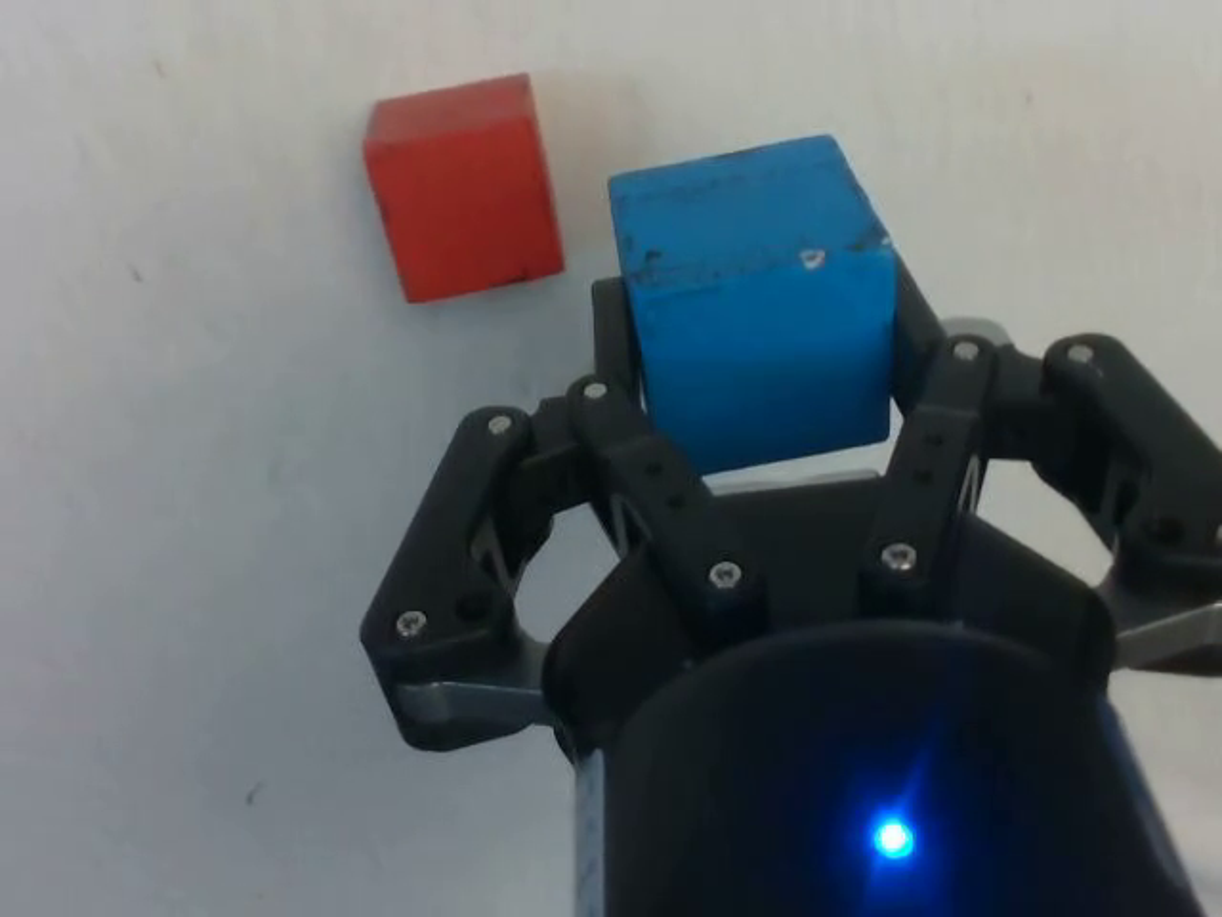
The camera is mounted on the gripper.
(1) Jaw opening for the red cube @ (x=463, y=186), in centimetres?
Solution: 4.9 centimetres wide.
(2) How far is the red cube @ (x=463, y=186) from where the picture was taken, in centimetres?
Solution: Maybe 33.1 centimetres.
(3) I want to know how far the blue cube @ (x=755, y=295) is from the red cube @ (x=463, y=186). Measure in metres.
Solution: Just about 0.156 metres.
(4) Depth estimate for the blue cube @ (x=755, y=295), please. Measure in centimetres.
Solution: 20.0 centimetres from the camera.
